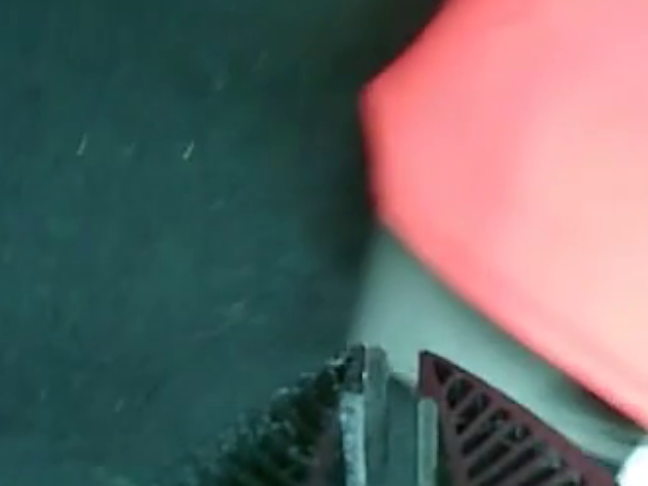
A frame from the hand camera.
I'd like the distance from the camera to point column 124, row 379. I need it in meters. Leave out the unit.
0.186

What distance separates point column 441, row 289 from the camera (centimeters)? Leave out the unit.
18.1

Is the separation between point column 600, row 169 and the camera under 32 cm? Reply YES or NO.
YES

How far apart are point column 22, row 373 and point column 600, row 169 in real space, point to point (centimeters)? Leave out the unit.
12.0

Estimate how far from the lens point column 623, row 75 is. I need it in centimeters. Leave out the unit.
15.4

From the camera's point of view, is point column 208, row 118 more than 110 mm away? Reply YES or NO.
YES

